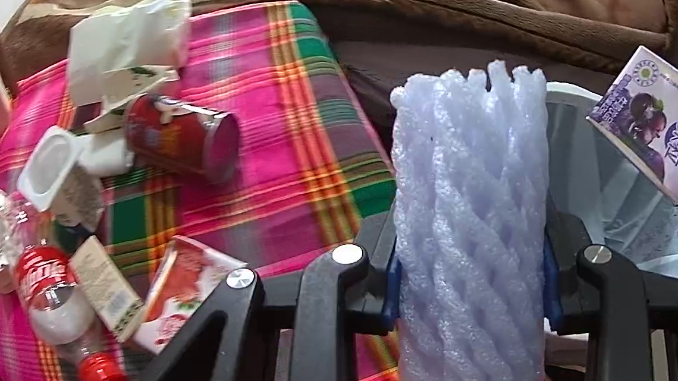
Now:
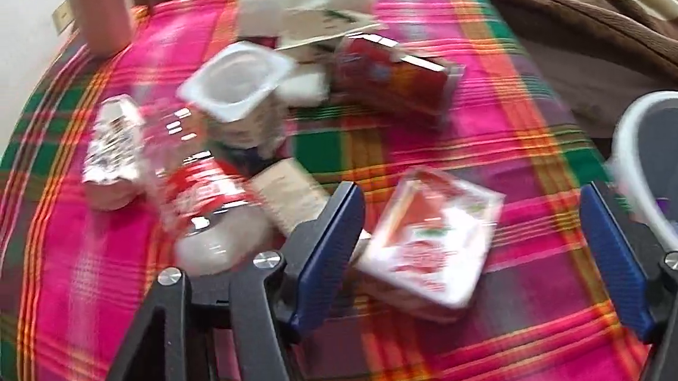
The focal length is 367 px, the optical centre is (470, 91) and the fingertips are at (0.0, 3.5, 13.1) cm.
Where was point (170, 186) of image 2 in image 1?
[17, 274]
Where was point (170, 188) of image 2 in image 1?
[17, 276]
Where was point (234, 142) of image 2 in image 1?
[63, 222]
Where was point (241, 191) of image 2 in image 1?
[57, 274]
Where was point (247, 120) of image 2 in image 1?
[59, 205]
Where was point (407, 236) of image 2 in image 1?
[167, 309]
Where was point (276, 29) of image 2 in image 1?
[100, 93]
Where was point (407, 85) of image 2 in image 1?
[175, 146]
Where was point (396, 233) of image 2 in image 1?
[157, 307]
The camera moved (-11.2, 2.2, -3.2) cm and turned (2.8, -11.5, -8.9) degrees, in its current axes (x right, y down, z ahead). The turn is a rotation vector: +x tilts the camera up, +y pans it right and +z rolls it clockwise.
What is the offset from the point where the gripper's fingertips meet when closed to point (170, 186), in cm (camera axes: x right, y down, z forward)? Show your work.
In image 1: (17, 274)
Lens distortion: too large to triangulate
Depth by eye ≈ 13.0 cm
Right of the camera ≈ -14.7 cm
Down from the camera ≈ 4.6 cm
From the fingertips = (right, down, depth) - fingertips = (-14.7, 4.6, 13.0) - (0.0, 3.5, 13.1) = (-14.7, 1.1, -0.1) cm
Between the fingers? no
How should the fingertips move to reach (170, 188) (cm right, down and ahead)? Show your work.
In image 1: (17, 276)
Lens distortion: too large to triangulate
Depth by eye ≈ 12.9 cm
Right of the camera ≈ -14.6 cm
Down from the camera ≈ 4.7 cm
From the fingertips = (right, down, depth) - fingertips = (-14.6, 4.7, 12.9) - (0.0, 3.5, 13.1) = (-14.6, 1.2, -0.2) cm
Between the fingers? no
